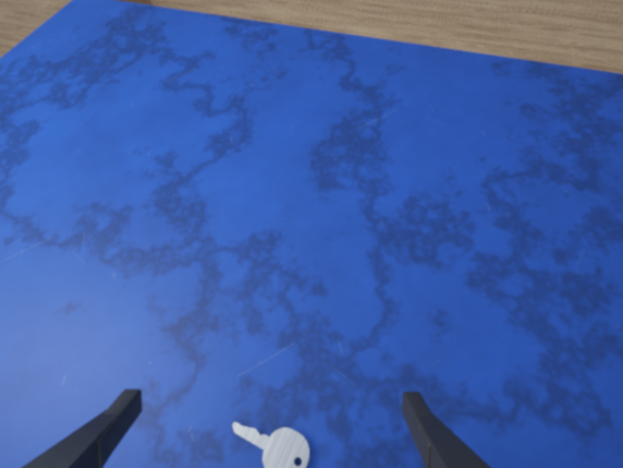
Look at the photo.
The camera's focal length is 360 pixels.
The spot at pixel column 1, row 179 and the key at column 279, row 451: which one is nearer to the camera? The key at column 279, row 451.
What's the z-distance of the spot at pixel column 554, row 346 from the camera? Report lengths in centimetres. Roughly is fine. 20 centimetres.
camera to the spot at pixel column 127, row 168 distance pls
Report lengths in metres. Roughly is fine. 0.30 metres.
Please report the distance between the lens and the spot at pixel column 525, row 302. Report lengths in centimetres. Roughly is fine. 21 centimetres.
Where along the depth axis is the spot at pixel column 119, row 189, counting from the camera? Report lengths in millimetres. 292 millimetres.
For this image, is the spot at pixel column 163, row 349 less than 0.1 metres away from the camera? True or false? False.
